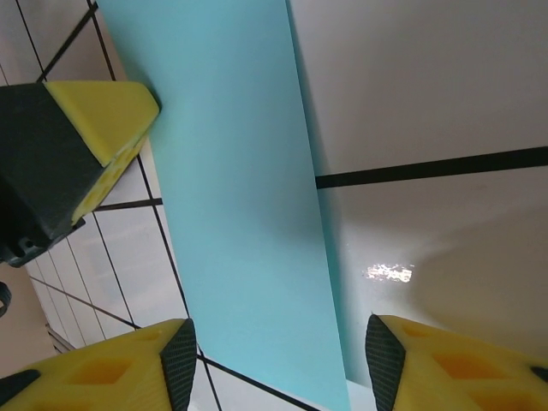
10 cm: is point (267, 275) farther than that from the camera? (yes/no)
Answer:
yes
